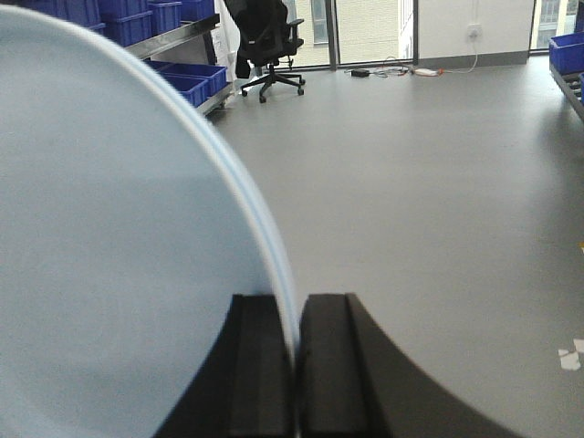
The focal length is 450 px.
the pale bluish-white plate @ column 109, row 228 camera depth = 147 mm
the spot at column 113, row 405 ↔ the pale bluish-white plate @ column 109, row 228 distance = 62 mm
the spot at column 122, row 208 z-depth = 148 mm
